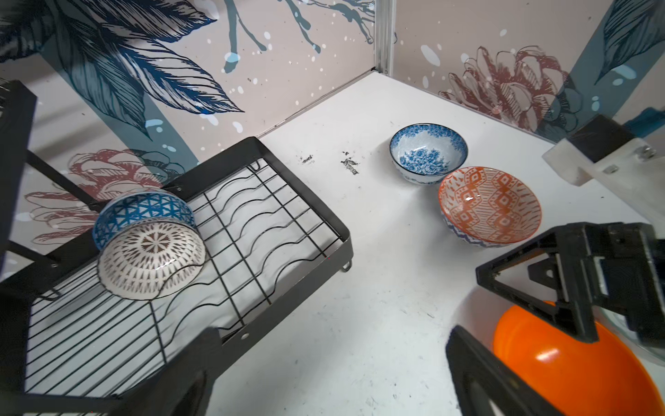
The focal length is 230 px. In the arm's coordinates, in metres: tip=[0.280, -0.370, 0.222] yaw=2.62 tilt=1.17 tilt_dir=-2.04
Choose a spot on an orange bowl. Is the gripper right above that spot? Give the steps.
Orange bowl: at (592, 379)
Spot straight below the gripper: (352, 386)
Offset right in the picture: about 0.228 m
Offset up in the picture: about 0.001 m
Picture right, in the arm's axes = (cos(yaw), sin(yaw)) = (cos(2.62), sin(2.62)) = (-0.867, 0.498)
Picture up, in the arm's axes = (-sin(yaw), cos(yaw)) = (-0.498, -0.867)
Move = offset right * picture right + offset up * picture up = 0.228 * (-0.867, 0.498) + 0.001 * (-0.498, -0.867) = (-0.198, 0.113) m
New position = tip + move = (0.280, -0.370) + (-0.198, 0.113) = (0.082, -0.257) m
Length of the move = sqrt((-0.198)^2 + 0.113^2) = 0.228 m
Lined up (within 0.02 m)? 0.228 >= 0.02, so no
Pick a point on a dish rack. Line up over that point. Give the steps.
Dish rack: at (98, 353)
Spot straight below the gripper: (352, 386)
Offset right in the picture: about -0.312 m
Offset up in the picture: about 0.034 m
Picture right, in the arm's axes = (cos(yaw), sin(yaw)) = (cos(2.62), sin(2.62)) = (-0.867, 0.498)
Picture up, in the arm's axes = (-sin(yaw), cos(yaw)) = (-0.498, -0.867)
Move = offset right * picture right + offset up * picture up = -0.312 * (-0.867, 0.498) + 0.034 * (-0.498, -0.867) = (0.254, -0.185) m
New position = tip + move = (0.280, -0.370) + (0.254, -0.185) = (0.534, -0.555) m
Length of the move = sqrt(0.254^2 + (-0.185)^2) = 0.314 m
Lined up already (within 0.02 m)? 0.314 >= 0.02, so no
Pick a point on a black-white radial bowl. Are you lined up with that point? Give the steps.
Black-white radial bowl: at (151, 260)
Spot straight below the gripper: (352, 386)
Offset right in the picture: about -0.281 m
Offset up in the picture: about 0.140 m
Picture right, in the arm's axes = (cos(yaw), sin(yaw)) = (cos(2.62), sin(2.62)) = (-0.867, 0.498)
Picture up, in the arm's axes = (-sin(yaw), cos(yaw)) = (-0.498, -0.867)
Move = offset right * picture right + offset up * picture up = -0.281 * (-0.867, 0.498) + 0.140 * (-0.498, -0.867) = (0.174, -0.261) m
New position = tip + move = (0.280, -0.370) + (0.174, -0.261) = (0.454, -0.631) m
Length of the move = sqrt(0.174^2 + (-0.261)^2) = 0.314 m
Lined up (within 0.02 m)? 0.314 >= 0.02, so no
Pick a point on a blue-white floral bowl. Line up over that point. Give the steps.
Blue-white floral bowl: at (428, 148)
Spot straight below the gripper: (352, 386)
Offset right in the picture: about 0.159 m
Offset up in the picture: about 0.321 m
Picture right, in the arm's axes = (cos(yaw), sin(yaw)) = (cos(2.62), sin(2.62)) = (-0.867, 0.498)
Picture up, in the arm's axes = (-sin(yaw), cos(yaw)) = (-0.498, -0.867)
Move = offset right * picture right + offset up * picture up = 0.159 * (-0.867, 0.498) + 0.321 * (-0.498, -0.867) = (-0.298, -0.199) m
New position = tip + move = (0.280, -0.370) + (-0.298, -0.199) = (-0.018, -0.569) m
Length of the move = sqrt((-0.298)^2 + (-0.199)^2) = 0.358 m
Lined up already (within 0.02 m)? 0.358 >= 0.02, so no
